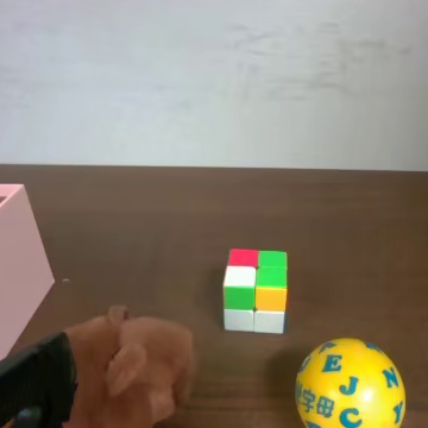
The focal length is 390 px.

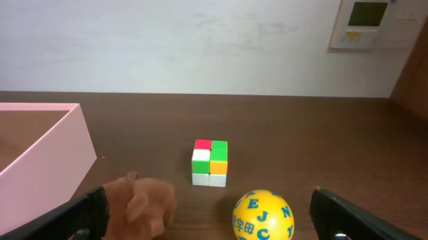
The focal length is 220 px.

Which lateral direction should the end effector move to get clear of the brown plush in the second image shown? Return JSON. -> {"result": "right"}
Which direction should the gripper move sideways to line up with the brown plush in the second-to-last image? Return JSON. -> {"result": "left"}
